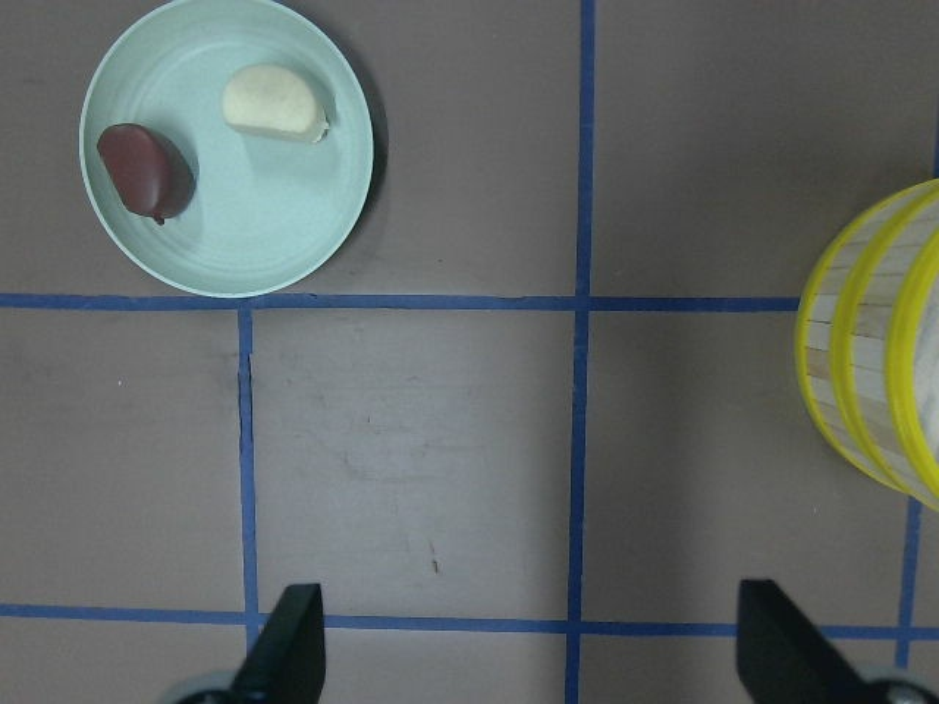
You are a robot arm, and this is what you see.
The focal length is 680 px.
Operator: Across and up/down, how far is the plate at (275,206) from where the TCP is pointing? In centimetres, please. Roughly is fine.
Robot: 15 left and 13 up
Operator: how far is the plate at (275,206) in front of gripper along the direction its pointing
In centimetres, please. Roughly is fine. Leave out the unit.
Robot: 33
